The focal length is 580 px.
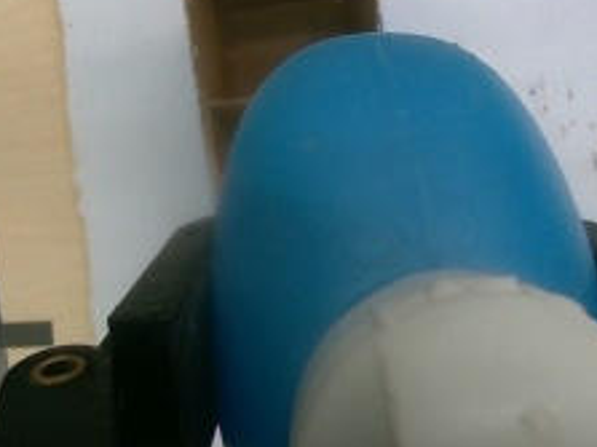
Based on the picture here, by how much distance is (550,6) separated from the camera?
44.7 cm

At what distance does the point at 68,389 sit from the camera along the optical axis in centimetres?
6.8

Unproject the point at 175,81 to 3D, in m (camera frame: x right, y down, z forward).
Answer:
(-0.100, -0.117, 0.486)

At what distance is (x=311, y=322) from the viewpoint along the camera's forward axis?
7.3 centimetres

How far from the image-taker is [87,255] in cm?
51.7

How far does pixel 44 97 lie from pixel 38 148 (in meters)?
0.043

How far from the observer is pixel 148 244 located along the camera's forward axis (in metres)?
0.503

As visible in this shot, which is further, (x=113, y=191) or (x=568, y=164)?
(x=113, y=191)

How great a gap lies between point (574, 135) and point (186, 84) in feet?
1.048

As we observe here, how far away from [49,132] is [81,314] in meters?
0.159

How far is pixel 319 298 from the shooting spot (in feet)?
0.238

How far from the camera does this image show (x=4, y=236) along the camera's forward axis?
0.518 m

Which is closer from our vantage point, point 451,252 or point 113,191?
point 451,252

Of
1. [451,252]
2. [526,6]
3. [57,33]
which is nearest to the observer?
[451,252]

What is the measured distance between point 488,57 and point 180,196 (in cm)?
27.5

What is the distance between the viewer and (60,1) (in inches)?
19.22

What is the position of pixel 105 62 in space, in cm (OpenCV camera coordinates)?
(-15.8, -13.3, 48.9)
